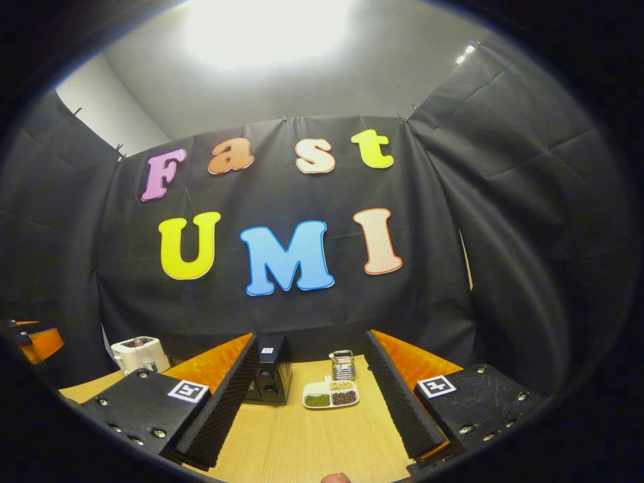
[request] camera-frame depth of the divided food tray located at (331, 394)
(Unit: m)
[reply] 0.454 m
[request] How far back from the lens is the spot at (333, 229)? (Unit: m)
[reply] 0.838 m
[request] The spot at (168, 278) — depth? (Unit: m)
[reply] 0.748 m
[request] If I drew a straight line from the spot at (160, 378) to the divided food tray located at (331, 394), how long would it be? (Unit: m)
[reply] 0.582 m
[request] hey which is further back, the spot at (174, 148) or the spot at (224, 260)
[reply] the spot at (174, 148)
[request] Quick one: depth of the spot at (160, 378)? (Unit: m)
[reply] 0.056 m
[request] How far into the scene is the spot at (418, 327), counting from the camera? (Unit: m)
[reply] 0.779 m
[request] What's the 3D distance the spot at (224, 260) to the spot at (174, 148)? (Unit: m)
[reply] 0.853 m
